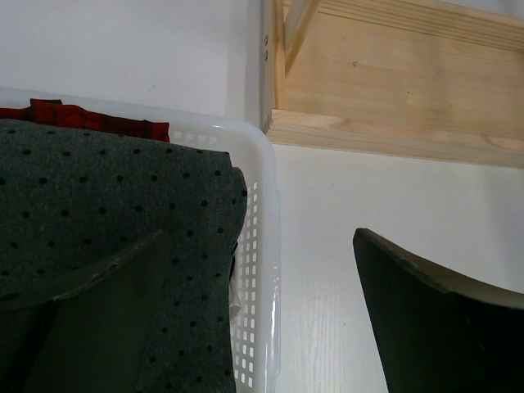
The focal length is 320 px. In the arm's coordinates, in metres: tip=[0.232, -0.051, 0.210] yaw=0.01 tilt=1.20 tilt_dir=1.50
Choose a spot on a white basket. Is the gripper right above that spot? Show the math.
White basket: pixel (263, 246)
Where the gripper would land: (232, 256)
Offset right in the picture ≈ 0.025 m
Offset up in the picture ≈ 0.011 m
Picture right, in the arm's axes = (cos(yaw), sin(yaw)) = (cos(0.01), sin(0.01)) = (1.000, 0.010)
Picture up, in the arm's axes = (-sin(yaw), cos(yaw)) = (-0.010, 1.000)
Move = offset right × picture right + offset up × picture up = 0.025 × (1.000, 0.010) + 0.011 × (-0.010, 1.000) = (0.025, 0.011) m
Target = tip + move = (0.232, -0.051) + (0.025, 0.011) = (0.257, -0.040) m
Distance to move = √(0.025² + 0.011²) = 0.027 m
Lined up (within 0.02 m)? 0.027 ≥ 0.02, so no
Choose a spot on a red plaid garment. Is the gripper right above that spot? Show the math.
Red plaid garment: pixel (82, 119)
Where the gripper would land: (232, 256)
Offset right in the picture ≈ -0.119 m
Offset up in the picture ≈ 0.102 m
Picture right, in the arm's axes = (cos(yaw), sin(yaw)) = (cos(0.01), sin(0.01)) = (1.000, 0.010)
Picture up, in the arm's axes = (-sin(yaw), cos(yaw)) = (-0.010, 1.000)
Move = offset right × picture right + offset up × picture up = -0.119 × (1.000, 0.010) + 0.102 × (-0.010, 1.000) = (-0.120, 0.101) m
Target = tip + move = (0.232, -0.051) + (-0.120, 0.101) = (0.112, 0.050) m
Distance to move = √((-0.120)² + 0.101²) = 0.157 m
Lined up (within 0.02 m)? 0.157 ≥ 0.02, so no
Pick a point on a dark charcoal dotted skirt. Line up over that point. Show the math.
Dark charcoal dotted skirt: pixel (106, 205)
Where the gripper would land: (232, 256)
Offset right in the picture ≈ -0.086 m
Offset up in the picture ≈ 0.029 m
Picture right, in the arm's axes = (cos(yaw), sin(yaw)) = (cos(0.01), sin(0.01)) = (1.000, 0.010)
Picture up, in the arm's axes = (-sin(yaw), cos(yaw)) = (-0.010, 1.000)
Move = offset right × picture right + offset up × picture up = -0.086 × (1.000, 0.010) + 0.029 × (-0.010, 1.000) = (-0.086, 0.028) m
Target = tip + move = (0.232, -0.051) + (-0.086, 0.028) = (0.146, -0.023) m
Distance to move = √((-0.086)² + 0.028²) = 0.090 m
Lined up before the move (within 0.02 m)? 0.090 ≥ 0.02, so no
